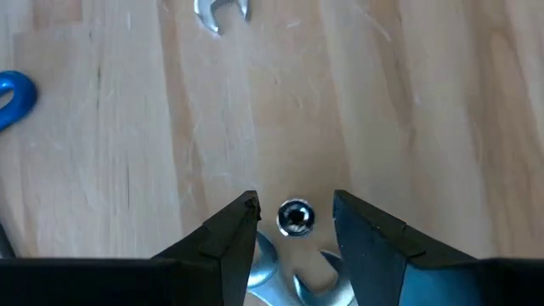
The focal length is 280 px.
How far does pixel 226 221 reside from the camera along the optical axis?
0.076 metres

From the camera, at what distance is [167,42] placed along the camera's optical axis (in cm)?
14.6

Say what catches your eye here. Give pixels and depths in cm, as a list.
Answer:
- wrench (276,276): 13.0 cm

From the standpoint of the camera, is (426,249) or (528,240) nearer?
(426,249)

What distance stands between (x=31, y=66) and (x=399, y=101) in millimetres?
199

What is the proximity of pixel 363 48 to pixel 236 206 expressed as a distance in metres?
0.102

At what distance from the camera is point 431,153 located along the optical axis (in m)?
0.130

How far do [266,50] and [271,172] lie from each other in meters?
0.063

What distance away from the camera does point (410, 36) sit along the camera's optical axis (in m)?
0.135

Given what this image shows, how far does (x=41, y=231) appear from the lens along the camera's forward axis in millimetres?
143

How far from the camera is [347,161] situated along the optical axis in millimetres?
133

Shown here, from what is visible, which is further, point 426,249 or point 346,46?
point 346,46

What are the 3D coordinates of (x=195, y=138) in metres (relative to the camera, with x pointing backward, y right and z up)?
(-0.140, -0.040, 0.009)

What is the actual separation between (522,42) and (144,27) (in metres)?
0.190

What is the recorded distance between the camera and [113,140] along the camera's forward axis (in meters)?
0.144

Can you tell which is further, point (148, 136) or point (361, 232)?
point (148, 136)

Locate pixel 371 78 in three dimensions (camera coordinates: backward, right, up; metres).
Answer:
(-0.135, 0.048, 0.038)

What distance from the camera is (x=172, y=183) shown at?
0.139 m
